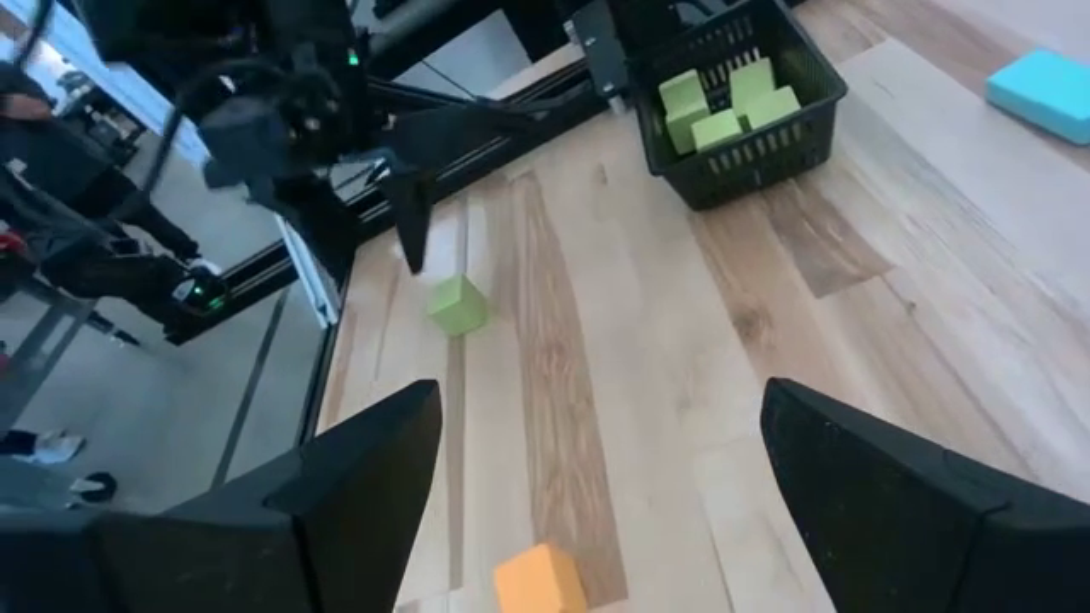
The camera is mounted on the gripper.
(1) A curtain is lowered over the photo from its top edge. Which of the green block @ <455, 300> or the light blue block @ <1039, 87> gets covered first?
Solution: the light blue block
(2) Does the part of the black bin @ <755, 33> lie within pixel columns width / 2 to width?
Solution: yes
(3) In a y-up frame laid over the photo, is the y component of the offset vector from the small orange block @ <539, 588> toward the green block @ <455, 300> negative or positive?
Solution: positive
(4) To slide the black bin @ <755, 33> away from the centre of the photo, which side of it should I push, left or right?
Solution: left
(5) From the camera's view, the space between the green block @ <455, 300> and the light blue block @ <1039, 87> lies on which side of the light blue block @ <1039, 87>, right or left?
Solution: left
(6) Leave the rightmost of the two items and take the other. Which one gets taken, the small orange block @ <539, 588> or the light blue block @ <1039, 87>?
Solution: the small orange block
